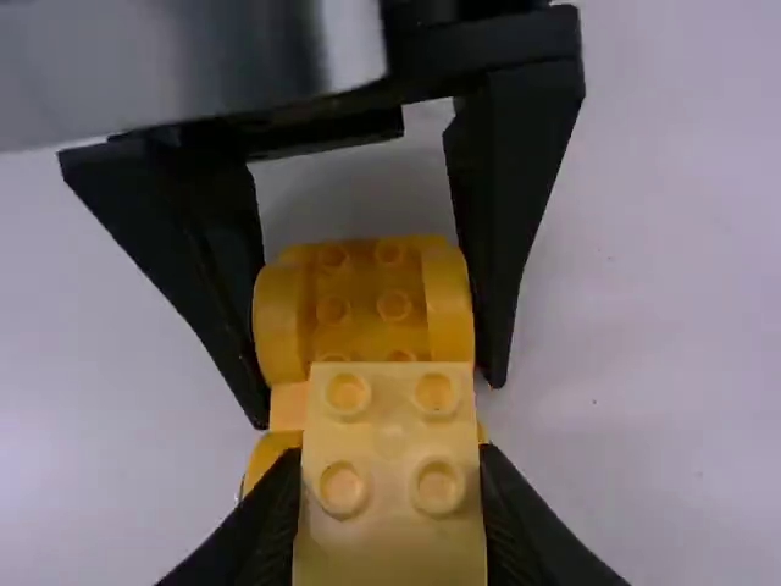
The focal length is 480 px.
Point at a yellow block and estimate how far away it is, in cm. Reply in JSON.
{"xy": [392, 515], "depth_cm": 8.1}
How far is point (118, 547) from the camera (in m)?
0.13
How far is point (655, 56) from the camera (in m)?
0.19
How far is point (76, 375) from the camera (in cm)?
15.0
